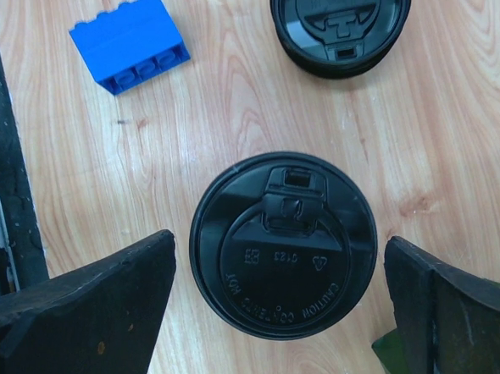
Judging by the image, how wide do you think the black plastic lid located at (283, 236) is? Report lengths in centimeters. ~8.4 cm.
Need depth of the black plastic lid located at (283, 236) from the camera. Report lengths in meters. ~0.162 m.
